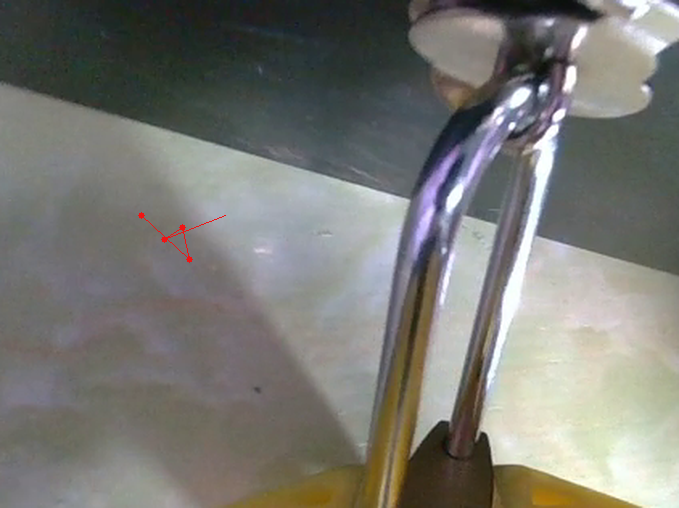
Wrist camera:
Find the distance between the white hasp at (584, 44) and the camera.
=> 0.055 metres
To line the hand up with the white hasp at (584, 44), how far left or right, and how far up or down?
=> 0.013 metres right, then 0.062 metres up
